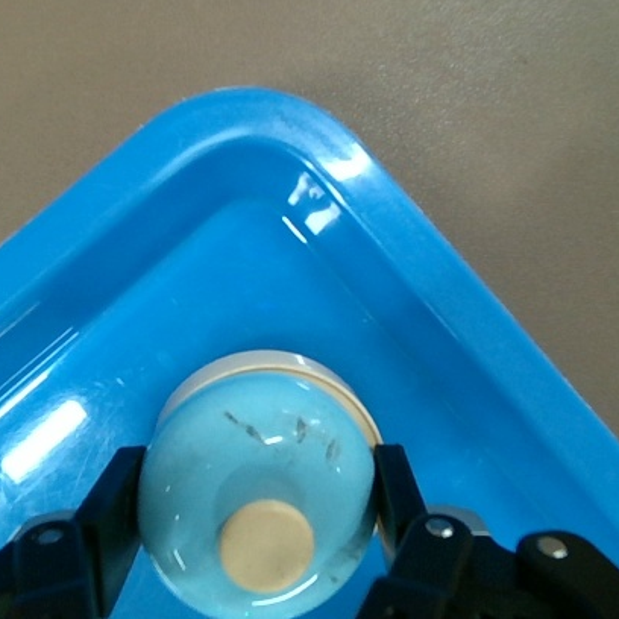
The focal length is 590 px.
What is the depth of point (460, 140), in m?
0.180
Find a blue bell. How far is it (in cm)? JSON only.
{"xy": [257, 460], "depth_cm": 13.3}
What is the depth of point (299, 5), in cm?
18.1
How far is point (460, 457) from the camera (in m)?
0.174
